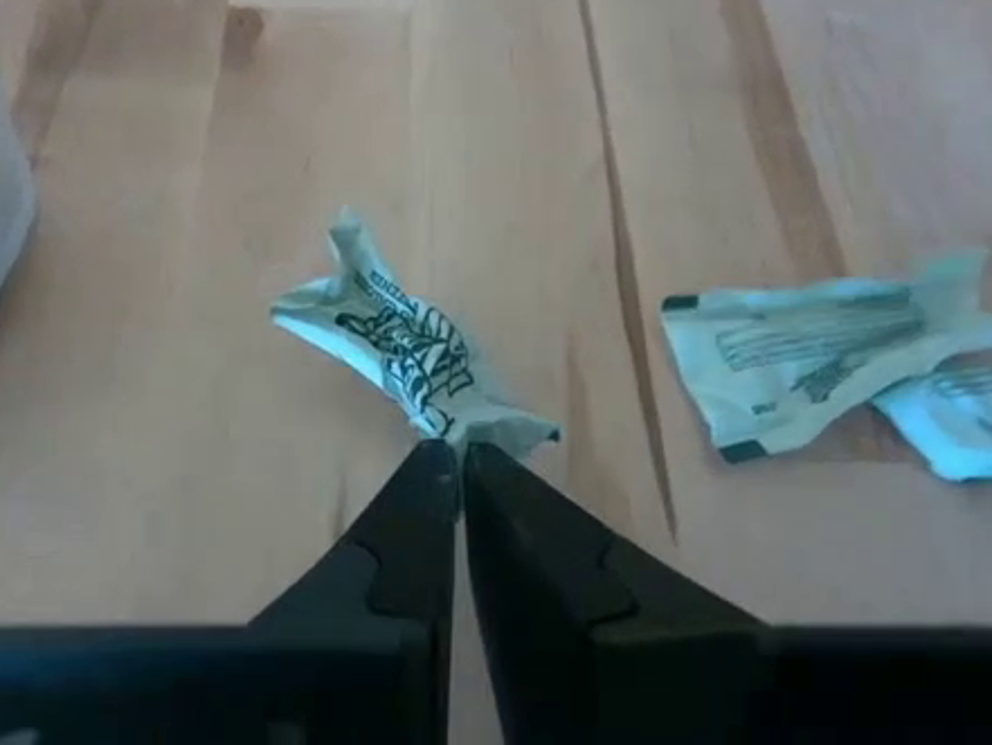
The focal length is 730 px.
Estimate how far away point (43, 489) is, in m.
0.120
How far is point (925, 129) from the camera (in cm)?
16.4
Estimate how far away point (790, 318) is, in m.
0.133
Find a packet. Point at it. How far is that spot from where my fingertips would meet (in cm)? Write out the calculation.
Where the fingertips would meet: pixel (461, 475), depth ≈ 11.0 cm
Packet: pixel (788, 352), depth ≈ 13.0 cm
Ahead = object depth - fingertip depth = 13.0 - 11.0 = 2.0 cm
Right of the fingertips ≈ 6.1 cm
Down from the fingertips ≈ -1.8 cm
Distance = √(ahead² + right² + down²) = √(2.0² + 6.1² + (-1.8)²) = 6.7 cm
